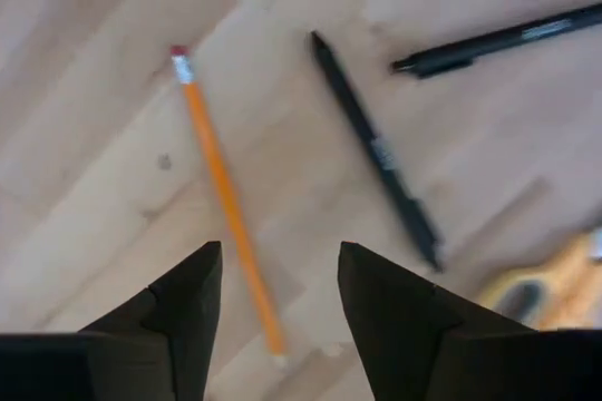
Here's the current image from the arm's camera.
### If a loop walks image rows from top to bottom, which of the dark pen at (377, 147) or the yellow scissors handle at (555, 281) does it hit first?
the dark pen

### Does nudging the orange pencil at (227, 203) on its left side, as the camera sees it, move it farther or closer, relative to the yellow scissors handle at (555, 281)?
closer

### If this image were mirrored top-to-bottom, would the dark pen at (377, 147) then be to the right or left of the yellow scissors handle at (555, 281)?
left

### Which one, the dark pen at (377, 147) or the orange pencil at (227, 203), is not the leftmost of the two?
the dark pen

